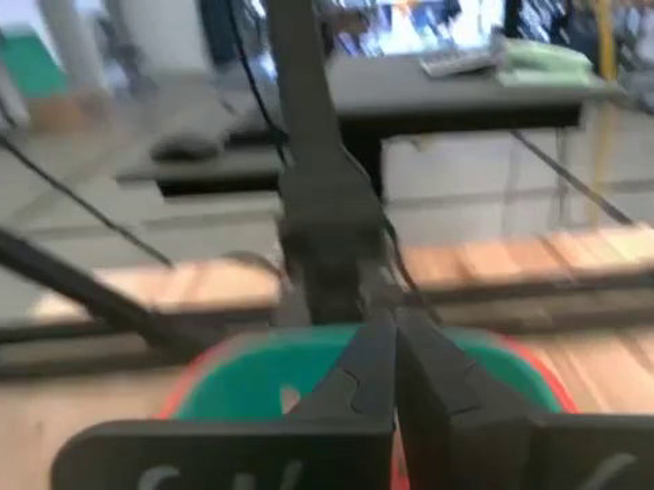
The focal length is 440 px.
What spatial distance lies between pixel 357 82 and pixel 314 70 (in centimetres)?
42.4

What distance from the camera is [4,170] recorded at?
3.44 m

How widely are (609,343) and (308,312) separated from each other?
271 millimetres

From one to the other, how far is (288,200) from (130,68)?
5.17m

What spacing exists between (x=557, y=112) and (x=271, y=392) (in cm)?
55.5

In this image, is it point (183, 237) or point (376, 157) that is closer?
point (376, 157)

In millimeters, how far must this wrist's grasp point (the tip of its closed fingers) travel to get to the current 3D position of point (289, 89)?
281

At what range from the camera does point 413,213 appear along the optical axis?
7.726 feet

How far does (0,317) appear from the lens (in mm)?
474

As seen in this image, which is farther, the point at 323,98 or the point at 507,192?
the point at 507,192

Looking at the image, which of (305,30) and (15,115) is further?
(15,115)

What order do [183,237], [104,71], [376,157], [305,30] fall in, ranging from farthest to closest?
[104,71]
[183,237]
[376,157]
[305,30]

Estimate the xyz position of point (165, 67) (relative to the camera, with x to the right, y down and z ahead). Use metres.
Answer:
(-1.799, -1.992, 5.036)

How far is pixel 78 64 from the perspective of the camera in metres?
4.37

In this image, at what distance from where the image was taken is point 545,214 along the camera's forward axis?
7.197 ft

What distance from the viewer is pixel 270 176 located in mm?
670

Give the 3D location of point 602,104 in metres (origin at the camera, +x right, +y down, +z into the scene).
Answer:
(0.388, -0.198, 0.595)

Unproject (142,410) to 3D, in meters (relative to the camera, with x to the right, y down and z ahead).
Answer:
(-0.154, 0.139, 0.375)

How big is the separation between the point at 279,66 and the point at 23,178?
142.04 inches

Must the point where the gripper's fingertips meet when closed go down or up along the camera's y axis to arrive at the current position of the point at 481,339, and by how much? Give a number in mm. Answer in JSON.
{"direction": "down", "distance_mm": 41}

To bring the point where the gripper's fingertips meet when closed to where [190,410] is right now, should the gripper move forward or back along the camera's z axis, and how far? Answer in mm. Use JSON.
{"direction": "forward", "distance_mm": 148}

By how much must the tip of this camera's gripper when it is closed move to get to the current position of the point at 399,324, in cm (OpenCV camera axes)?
(-0.1, -0.2, -1.4)

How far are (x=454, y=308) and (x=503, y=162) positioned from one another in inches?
104.88

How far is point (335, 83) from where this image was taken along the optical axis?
754 mm

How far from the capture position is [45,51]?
160.72 inches

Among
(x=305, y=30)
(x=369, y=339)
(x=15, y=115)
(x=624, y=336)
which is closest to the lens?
(x=369, y=339)

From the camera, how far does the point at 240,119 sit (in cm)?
87.1
